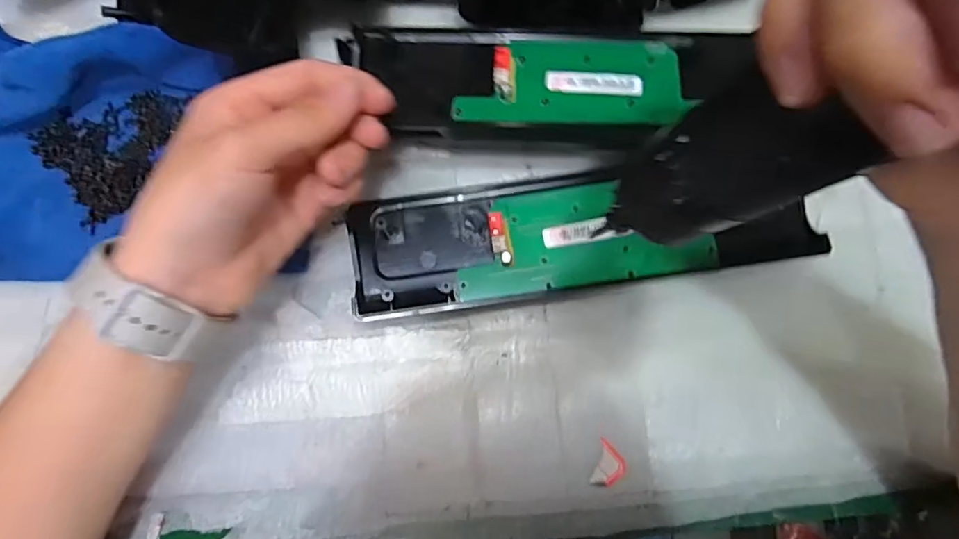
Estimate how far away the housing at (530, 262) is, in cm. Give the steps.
Endpoints: (353, 266), (803, 205)
True size ≈ 24.6 cm
Size in pixels = √((803 − 353)² + (266 − 205)²) = 454 px
Focal length ≈ 550 px
Distance from the camera = focal length × true size ÷ size in pixels = 550 × 24.6 ÷ 454 = 29.8 cm
